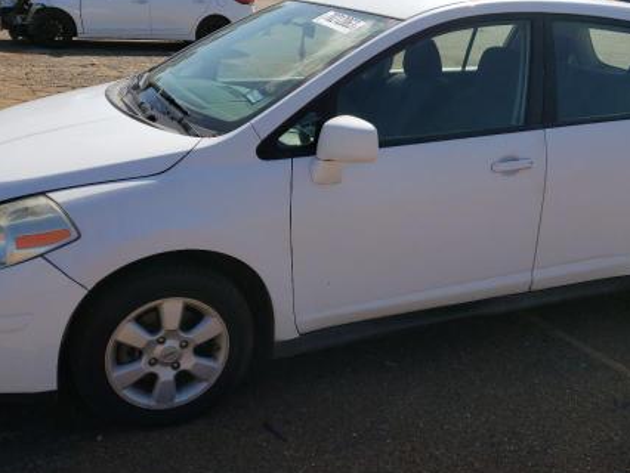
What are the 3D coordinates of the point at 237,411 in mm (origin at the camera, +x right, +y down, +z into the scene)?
(-320, 721, 3255)

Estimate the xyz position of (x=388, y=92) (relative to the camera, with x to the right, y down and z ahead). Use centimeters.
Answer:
(31, -61, 329)

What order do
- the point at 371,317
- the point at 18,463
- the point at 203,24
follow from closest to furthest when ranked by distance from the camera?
the point at 18,463
the point at 371,317
the point at 203,24

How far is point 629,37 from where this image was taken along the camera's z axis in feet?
13.1

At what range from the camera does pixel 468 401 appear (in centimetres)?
344

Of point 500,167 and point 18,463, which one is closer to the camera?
point 18,463

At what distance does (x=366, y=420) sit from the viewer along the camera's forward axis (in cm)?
324

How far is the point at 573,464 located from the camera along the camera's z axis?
305cm

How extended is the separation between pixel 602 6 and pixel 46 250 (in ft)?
9.61

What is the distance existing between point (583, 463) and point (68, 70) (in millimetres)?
9822

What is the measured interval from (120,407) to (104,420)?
0.11 meters

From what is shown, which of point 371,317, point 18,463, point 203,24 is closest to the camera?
point 18,463

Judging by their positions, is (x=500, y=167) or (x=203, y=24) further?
(x=203, y=24)

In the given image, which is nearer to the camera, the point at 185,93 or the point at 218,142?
the point at 218,142

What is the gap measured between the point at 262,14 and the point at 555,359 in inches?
93.1

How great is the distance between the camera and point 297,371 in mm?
3618

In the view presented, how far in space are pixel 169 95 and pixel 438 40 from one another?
4.10 ft

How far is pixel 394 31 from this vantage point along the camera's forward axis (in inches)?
130

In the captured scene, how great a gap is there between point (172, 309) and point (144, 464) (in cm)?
57

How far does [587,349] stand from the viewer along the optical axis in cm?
400

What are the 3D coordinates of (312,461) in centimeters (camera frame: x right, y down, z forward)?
(-1, 84, 296)

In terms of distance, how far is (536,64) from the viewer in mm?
3625

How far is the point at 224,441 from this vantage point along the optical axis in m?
3.05
